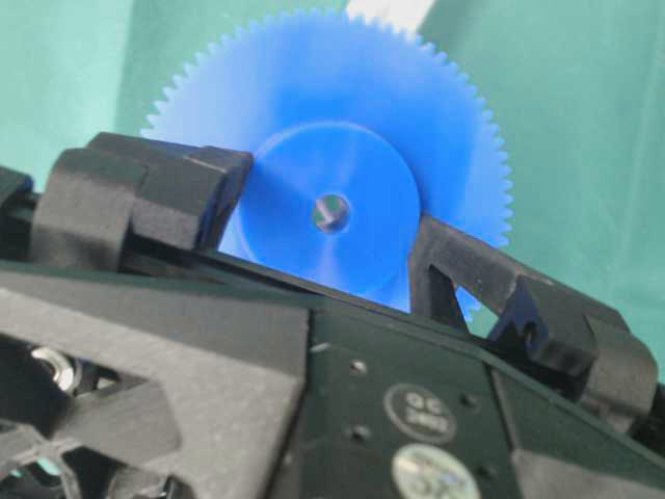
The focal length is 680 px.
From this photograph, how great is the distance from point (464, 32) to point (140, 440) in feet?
0.706

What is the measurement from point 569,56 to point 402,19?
6.6 centimetres

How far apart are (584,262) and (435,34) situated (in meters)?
0.106

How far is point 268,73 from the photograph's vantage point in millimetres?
167

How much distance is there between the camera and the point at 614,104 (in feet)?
0.857

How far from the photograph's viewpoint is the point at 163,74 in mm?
264

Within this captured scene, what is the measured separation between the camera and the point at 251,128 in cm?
17.0

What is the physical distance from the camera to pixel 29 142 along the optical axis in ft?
0.883

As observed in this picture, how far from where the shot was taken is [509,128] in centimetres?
26.3

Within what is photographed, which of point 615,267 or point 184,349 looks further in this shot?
point 615,267

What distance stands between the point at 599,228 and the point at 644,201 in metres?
0.021

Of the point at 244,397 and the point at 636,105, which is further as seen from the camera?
the point at 636,105

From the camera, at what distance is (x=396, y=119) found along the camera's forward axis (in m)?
0.171

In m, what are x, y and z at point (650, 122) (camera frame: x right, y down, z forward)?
(0.125, -0.053, 0.262)

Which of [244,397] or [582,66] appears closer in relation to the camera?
[244,397]

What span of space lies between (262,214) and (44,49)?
0.490 feet

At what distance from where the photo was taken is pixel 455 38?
0.851ft

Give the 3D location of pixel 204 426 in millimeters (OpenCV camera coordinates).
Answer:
(-16, 22, 88)

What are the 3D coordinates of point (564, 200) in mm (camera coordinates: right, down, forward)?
(93, -23, 265)

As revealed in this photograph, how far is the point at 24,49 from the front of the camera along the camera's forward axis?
263mm

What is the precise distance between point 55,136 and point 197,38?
0.227 ft
